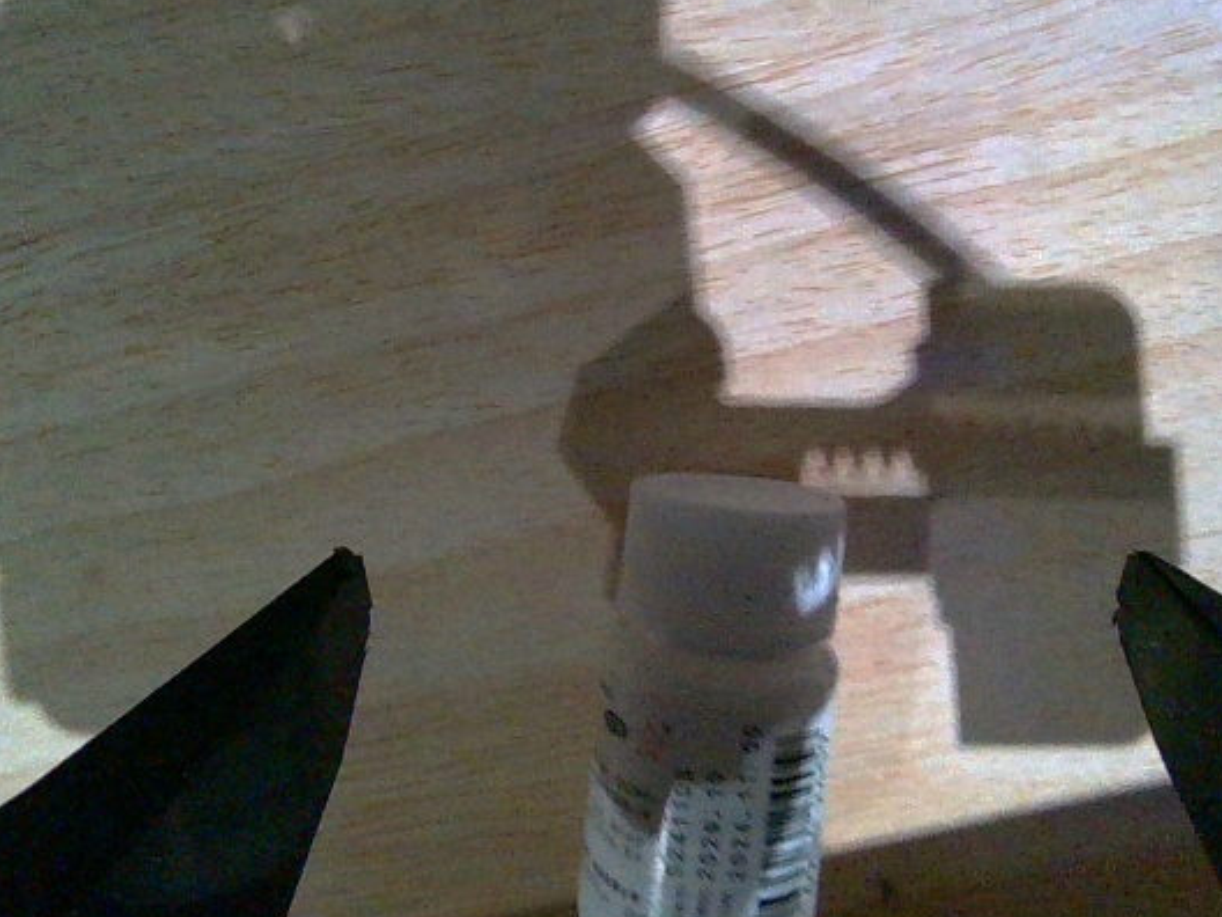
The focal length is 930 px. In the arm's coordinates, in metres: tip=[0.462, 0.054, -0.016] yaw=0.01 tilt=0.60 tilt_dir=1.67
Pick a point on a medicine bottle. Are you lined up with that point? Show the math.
Medicine bottle: pixel (718, 732)
Spot straight below the gripper: (734, 588)
Gap right in the image ~ -0.001 m
Gap up in the image ~ -0.015 m
Image right, in the arm's axes = (cos(yaw), sin(yaw)) = (cos(0.01), sin(0.01)) = (1.000, 0.010)
Image up, in the arm's axes = (-sin(yaw), cos(yaw)) = (-0.010, 1.000)
Move = gap right * image right + gap up * image up = -0.001 * (1.000, 0.010) + (-0.015) * (-0.010, 1.000) = (-0.001, -0.015) m
New position = tip + move = (0.462, 0.054) + (-0.001, -0.015) = (0.461, 0.039) m
Length of the move = sqrt((-0.001)**2 + (-0.015)**2) = 0.015 m
Lined up (within 0.02 m)? 0.015 < 0.02, so yes
